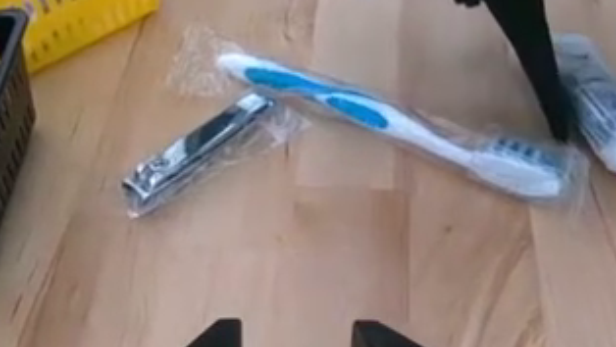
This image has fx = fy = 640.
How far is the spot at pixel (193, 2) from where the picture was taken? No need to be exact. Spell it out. thirty-five centimetres
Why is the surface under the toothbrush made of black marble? It isn't black marble; the surface is light-coloured wood.
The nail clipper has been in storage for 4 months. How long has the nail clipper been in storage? The nail clipper has been in storage for 4 months.
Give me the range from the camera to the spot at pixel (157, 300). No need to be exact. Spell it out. twenty-three centimetres
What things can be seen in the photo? A wrapped toothbrush, a wrapped nail clipper, parts of a yellow and a dark basket-like container, a black object and a clear-wrapped item are on a wooden surface.
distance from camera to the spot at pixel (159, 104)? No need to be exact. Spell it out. thirty centimetres
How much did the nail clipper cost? Can't tell from the photo.
